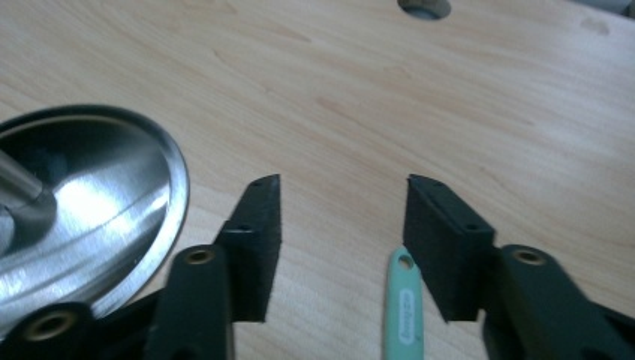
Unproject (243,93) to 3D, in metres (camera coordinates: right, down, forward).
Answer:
(-0.051, -0.061, 0.227)

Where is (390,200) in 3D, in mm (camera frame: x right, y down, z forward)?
(44, 11, 191)

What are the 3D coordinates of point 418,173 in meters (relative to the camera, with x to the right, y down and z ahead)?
(0.064, -0.005, 0.202)

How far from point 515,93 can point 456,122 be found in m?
0.061

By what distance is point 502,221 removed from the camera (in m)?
0.189

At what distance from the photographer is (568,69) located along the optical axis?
25.9cm

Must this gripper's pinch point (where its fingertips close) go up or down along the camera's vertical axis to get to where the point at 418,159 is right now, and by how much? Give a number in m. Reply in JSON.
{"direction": "up", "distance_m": 0.022}

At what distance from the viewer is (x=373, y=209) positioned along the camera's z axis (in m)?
0.188

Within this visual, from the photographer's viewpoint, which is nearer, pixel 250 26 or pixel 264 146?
pixel 264 146

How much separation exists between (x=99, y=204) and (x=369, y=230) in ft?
0.490

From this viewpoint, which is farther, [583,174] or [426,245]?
[583,174]

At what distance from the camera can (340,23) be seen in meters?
0.273

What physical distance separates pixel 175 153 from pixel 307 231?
0.092m

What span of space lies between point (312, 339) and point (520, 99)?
22.2cm

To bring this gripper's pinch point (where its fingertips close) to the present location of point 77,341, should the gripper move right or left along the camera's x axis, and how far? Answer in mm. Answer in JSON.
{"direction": "left", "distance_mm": 47}

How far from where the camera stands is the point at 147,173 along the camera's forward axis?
7.42 inches

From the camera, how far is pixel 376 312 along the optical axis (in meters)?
0.160

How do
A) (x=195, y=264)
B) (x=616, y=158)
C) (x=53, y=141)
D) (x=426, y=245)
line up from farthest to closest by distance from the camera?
(x=616, y=158) → (x=53, y=141) → (x=426, y=245) → (x=195, y=264)

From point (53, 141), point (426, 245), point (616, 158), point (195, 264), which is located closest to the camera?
point (195, 264)

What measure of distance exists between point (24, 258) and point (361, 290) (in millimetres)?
169

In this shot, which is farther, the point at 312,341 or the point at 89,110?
the point at 89,110

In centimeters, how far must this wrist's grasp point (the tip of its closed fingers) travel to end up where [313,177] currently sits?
8.5

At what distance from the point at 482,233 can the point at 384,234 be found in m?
0.111

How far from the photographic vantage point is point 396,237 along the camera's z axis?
0.591 feet

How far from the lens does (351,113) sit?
22.3 cm

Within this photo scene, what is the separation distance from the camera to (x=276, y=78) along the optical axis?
236 mm

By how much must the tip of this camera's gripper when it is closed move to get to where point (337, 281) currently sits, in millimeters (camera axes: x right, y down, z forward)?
(2, 43, 54)
